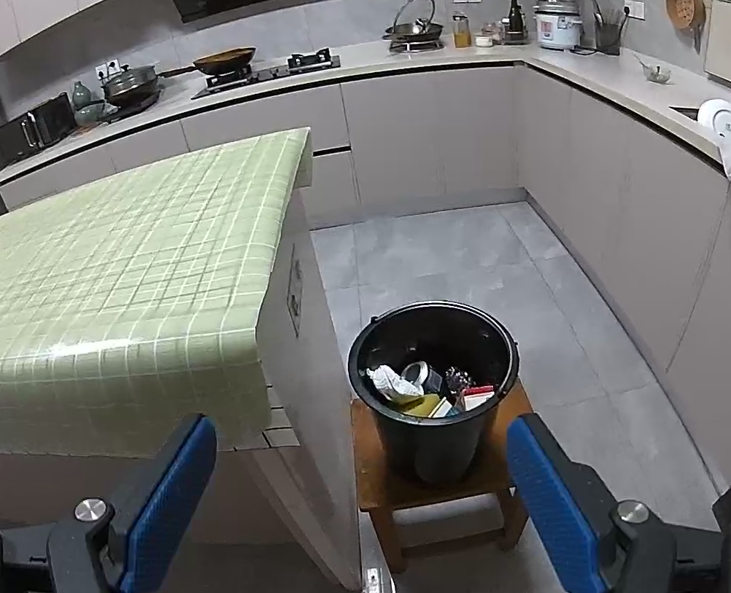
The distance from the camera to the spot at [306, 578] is 38.1 inches.
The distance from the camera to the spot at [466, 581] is 35.8 inches.
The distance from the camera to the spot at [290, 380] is 22.5 inches.
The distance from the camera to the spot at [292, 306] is 29.0 inches.
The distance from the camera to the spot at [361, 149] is 80.7 inches.
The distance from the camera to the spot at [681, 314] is 41.8 inches.
